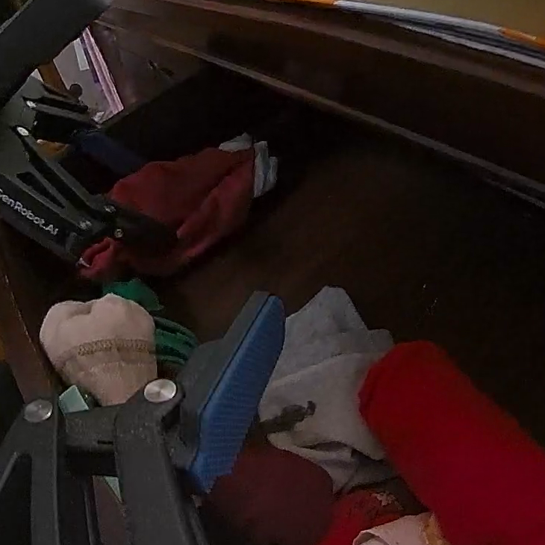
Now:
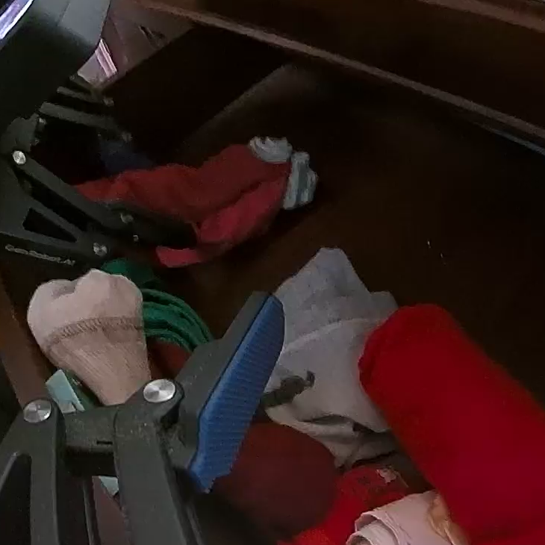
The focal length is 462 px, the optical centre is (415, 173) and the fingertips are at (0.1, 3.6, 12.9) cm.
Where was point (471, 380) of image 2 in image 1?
[464, 409]
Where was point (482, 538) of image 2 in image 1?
out of view
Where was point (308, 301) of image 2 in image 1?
[311, 336]
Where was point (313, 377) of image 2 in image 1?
[314, 406]
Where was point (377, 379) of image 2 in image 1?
[375, 408]
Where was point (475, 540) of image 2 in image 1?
out of view
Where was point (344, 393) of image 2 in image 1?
[343, 421]
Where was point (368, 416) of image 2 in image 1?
[366, 443]
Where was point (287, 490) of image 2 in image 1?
[287, 509]
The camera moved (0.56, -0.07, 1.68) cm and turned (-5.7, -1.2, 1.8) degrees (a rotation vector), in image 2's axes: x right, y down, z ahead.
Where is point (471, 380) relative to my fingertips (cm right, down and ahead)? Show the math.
Same point in image 1: (464, 409)
Lens distortion: too large to triangulate
Depth ≈ 17.0 cm
Right of the camera ≈ 2.2 cm
Down from the camera ≈ 8.3 cm
Offset = (right, down, depth) − fingertips = (2.2, 8.3, 17.0) − (0.1, 3.6, 12.9) = (2.1, 4.7, 4.1) cm
Would closing now pinch that exact spot? no
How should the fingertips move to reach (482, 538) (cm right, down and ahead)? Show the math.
Same point in image 1: out of view, so can't triangulate
Depth ≈ 12.3 cm
Right of the camera ≈ 2.4 cm
Down from the camera ≈ 12.9 cm
Offset = (right, down, depth) − fingertips = (2.4, 12.9, 12.3) − (0.1, 3.6, 12.9) = (2.3, 9.3, -0.6) cm
Would closing now pinch that exact spot? no
